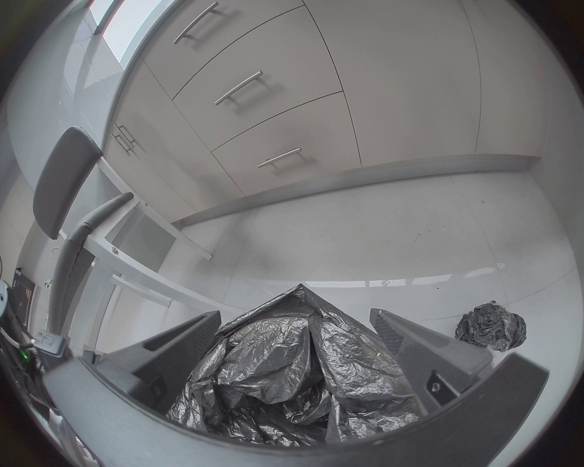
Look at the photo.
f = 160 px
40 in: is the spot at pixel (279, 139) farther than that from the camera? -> No
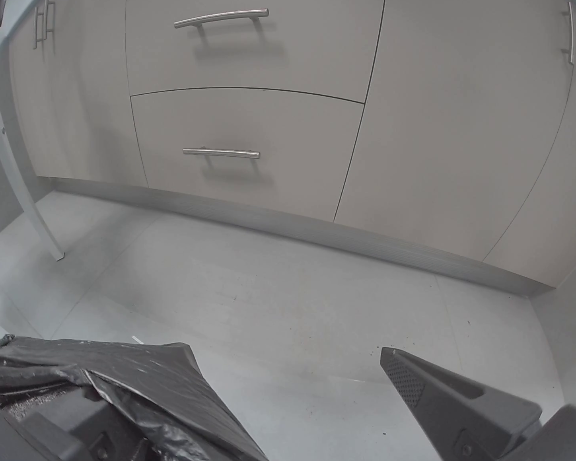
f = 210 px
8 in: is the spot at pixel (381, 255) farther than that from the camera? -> Yes
